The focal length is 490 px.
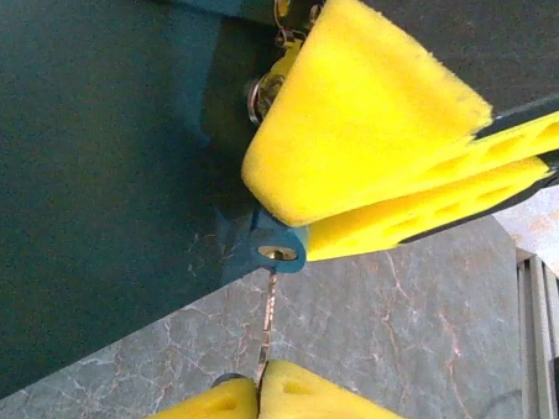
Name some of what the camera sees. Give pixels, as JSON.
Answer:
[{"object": "key", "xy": [267, 315]}]

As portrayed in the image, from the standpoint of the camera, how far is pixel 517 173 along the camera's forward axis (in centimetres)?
10.3

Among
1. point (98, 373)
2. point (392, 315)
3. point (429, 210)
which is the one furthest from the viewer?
point (392, 315)

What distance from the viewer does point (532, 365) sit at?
0.46 metres

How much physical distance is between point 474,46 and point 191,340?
0.17 m

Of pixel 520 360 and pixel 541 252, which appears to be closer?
pixel 520 360

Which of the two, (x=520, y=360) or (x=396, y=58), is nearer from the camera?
(x=396, y=58)

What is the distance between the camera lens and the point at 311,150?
0.09m

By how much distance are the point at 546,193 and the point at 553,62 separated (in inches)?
25.59

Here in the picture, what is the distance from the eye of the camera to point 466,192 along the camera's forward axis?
9.9 centimetres

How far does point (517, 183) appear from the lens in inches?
4.31

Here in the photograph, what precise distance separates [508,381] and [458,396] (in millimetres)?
91

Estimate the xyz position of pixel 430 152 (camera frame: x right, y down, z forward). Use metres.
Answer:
(0.024, -0.009, 0.077)

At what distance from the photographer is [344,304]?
0.30 m

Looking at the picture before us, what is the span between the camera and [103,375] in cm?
17.3

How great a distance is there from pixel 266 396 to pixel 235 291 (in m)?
0.17

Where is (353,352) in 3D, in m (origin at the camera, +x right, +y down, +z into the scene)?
(0.042, 0.082, 0.280)

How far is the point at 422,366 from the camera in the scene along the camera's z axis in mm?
322
